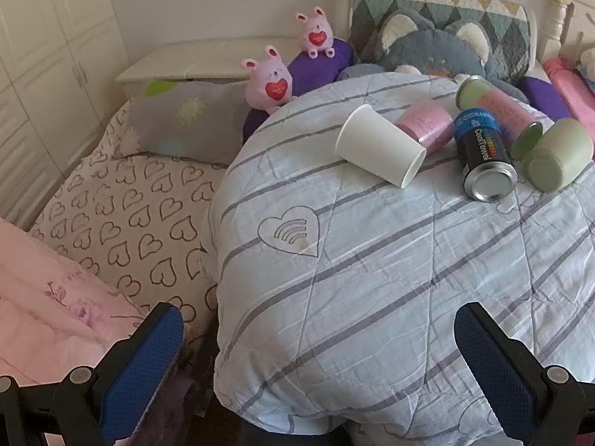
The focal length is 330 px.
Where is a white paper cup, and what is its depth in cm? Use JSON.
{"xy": [369, 140], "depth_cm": 34.5}
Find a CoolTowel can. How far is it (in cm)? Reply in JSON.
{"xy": [490, 176], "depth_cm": 31.6}
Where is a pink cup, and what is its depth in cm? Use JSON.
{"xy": [425, 121], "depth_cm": 36.8}
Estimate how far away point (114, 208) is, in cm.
97.1
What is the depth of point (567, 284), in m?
0.262
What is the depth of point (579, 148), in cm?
32.1
